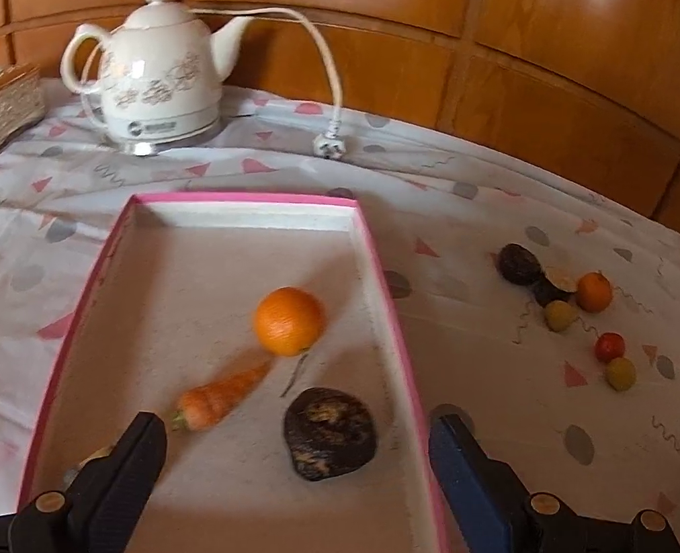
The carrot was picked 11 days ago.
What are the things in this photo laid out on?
They are on a pale cloth printed with grey and pink shapes.
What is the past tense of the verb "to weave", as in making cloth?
Wove
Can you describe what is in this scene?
A shallow tray with a pink rim holds an orange, a carrot and a dark, wrinkled round item. More small round items in orange, red, yellow-green and dark brown lie to the right, and a white floral kettle with a cord stands at the back. Two dark gripper fingers reach in from the bottom.
camera to the white kettle @ (159, 87) distance pls
Around 379 mm.
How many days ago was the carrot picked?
11 days ago
Depth of the pink-rimmed tray @ (333, 269) from the viewer?
Around 309 mm.
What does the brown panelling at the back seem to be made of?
It seems to be made of wood.
